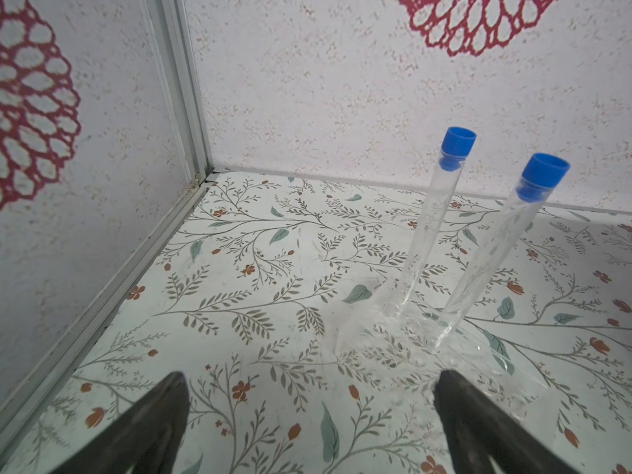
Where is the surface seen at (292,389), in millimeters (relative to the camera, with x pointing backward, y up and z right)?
(-202, -108, -18)

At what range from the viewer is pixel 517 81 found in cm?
36.2

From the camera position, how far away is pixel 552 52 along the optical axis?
0.339 meters

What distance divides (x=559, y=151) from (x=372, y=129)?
11.55 inches

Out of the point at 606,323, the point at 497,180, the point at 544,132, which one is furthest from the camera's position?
the point at 497,180

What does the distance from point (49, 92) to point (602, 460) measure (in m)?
0.507

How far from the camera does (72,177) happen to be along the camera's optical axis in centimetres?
26.5

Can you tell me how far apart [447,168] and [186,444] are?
9.11 inches

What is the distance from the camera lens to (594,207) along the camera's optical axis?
445 millimetres

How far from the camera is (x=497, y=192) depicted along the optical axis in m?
0.458

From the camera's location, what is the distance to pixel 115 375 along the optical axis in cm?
20.2

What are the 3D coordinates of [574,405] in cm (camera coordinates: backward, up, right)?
(-20.4, -12.1, 19.8)

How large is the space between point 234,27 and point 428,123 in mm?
305

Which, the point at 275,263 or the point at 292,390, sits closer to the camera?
the point at 292,390

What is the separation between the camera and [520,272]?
0.304 metres

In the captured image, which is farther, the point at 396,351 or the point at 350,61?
the point at 350,61

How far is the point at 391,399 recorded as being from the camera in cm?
20.0
